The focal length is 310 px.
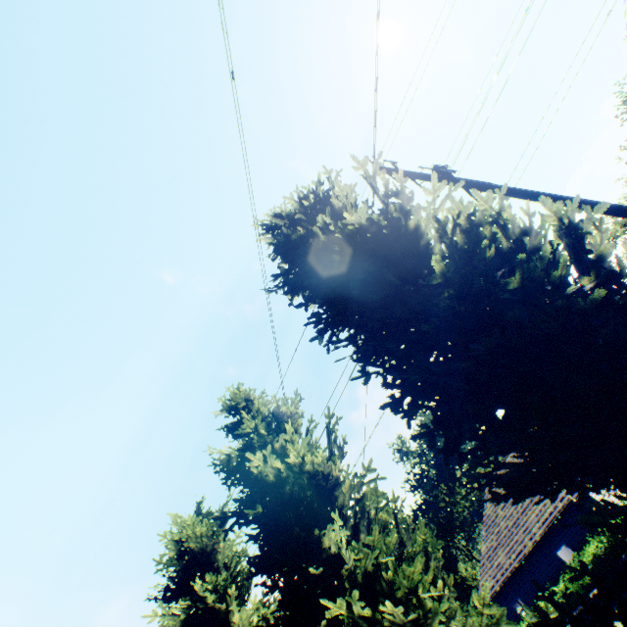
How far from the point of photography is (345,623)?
15.4ft

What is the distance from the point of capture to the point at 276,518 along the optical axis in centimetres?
665

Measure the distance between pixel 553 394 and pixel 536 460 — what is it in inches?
36.0

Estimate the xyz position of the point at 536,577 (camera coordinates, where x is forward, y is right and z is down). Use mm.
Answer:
(19828, 14097, 16699)

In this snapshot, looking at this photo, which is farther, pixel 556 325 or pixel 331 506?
pixel 331 506

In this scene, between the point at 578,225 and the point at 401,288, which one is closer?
the point at 578,225

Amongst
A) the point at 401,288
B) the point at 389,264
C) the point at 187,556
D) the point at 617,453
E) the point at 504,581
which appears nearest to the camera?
the point at 617,453

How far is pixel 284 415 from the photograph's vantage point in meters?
8.54

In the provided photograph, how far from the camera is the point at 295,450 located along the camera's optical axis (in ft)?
22.6

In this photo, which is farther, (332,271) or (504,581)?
(504,581)

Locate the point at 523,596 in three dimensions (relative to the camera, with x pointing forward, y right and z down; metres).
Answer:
(20.19, 13.53, 18.20)

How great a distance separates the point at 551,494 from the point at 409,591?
3251 mm

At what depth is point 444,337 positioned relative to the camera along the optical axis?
13.5ft

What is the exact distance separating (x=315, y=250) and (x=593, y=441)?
440 centimetres

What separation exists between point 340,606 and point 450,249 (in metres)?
5.50

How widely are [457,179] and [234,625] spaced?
13.2 metres

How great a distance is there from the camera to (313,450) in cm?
750

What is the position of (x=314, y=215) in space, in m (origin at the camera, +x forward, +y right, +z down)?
(7.04, 0.03, -2.21)

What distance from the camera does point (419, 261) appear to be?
17.8 feet

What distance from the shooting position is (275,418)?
833 centimetres

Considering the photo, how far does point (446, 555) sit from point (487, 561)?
2537 inches

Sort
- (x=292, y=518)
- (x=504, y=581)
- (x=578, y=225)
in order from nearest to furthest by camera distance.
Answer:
(x=578, y=225) < (x=292, y=518) < (x=504, y=581)

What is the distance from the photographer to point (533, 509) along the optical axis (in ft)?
69.3
